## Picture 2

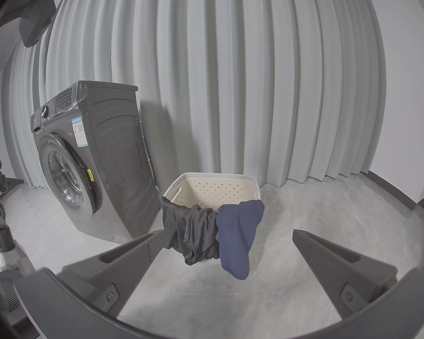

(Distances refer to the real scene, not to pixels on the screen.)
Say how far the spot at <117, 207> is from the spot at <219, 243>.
47.1 cm
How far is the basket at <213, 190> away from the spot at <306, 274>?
62.6 cm
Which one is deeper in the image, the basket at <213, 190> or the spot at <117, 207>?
The basket at <213, 190>
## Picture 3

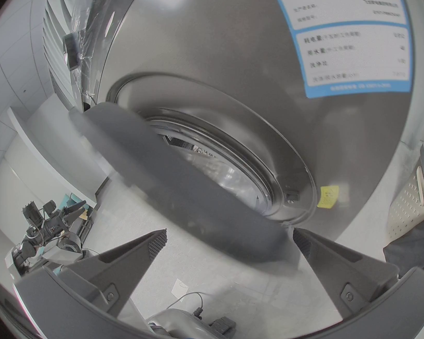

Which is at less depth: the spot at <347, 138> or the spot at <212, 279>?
The spot at <347, 138>
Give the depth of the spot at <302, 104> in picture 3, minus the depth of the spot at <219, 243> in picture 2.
-39.1 cm
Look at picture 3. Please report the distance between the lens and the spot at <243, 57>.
5.7 cm
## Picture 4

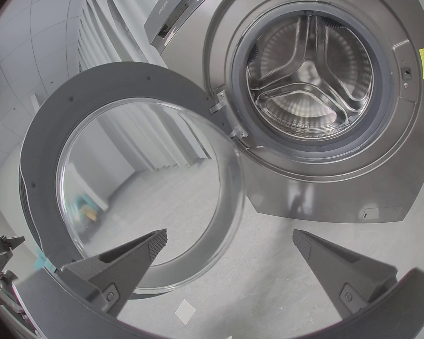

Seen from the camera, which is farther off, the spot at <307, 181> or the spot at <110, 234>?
The spot at <110, 234>
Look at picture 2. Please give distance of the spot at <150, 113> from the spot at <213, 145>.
49.9 cm
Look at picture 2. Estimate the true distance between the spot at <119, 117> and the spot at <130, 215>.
47.9 cm
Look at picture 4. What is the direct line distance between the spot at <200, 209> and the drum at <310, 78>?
90.7 cm
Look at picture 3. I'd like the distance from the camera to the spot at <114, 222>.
145.2 cm
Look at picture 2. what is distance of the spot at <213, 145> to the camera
95.1 cm
